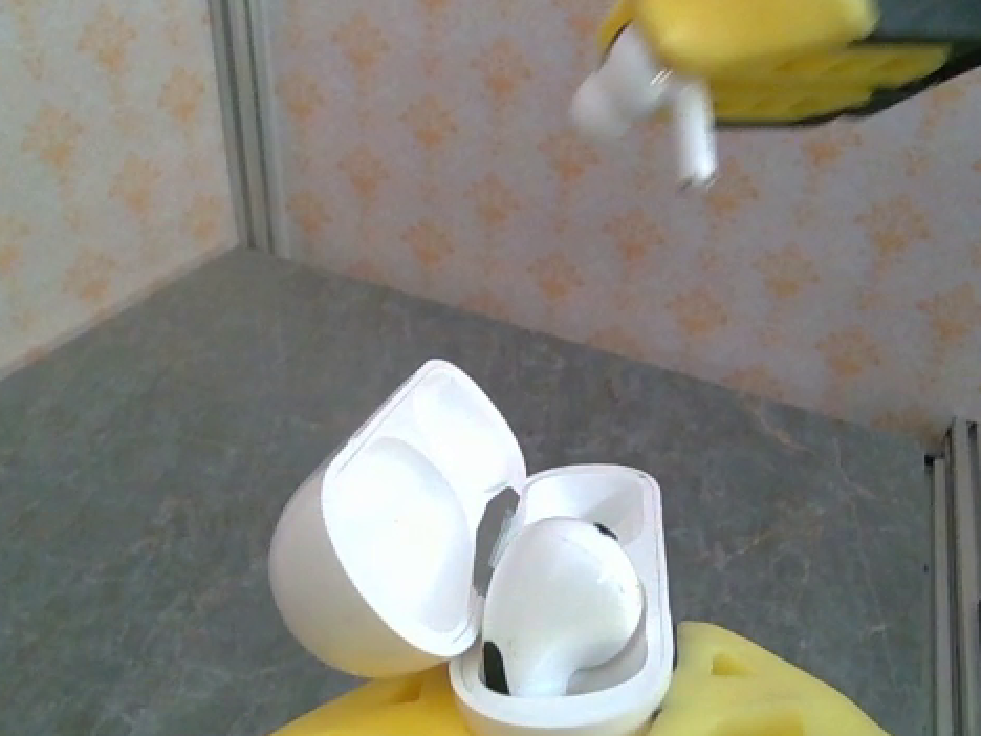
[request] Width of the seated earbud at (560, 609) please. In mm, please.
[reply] Roughly 15 millimeters.
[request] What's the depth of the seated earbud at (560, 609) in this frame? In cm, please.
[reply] Somewhere near 7.4 centimeters.
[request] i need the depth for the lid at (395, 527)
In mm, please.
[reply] The camera is 78 millimeters from the lid at (395, 527).
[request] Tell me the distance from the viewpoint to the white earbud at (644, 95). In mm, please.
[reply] Depth: 147 millimeters.
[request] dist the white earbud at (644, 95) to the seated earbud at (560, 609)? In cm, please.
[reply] I'd say 10.3 centimeters.
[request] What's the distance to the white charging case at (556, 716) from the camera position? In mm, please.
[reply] Somewhere near 70 millimeters.
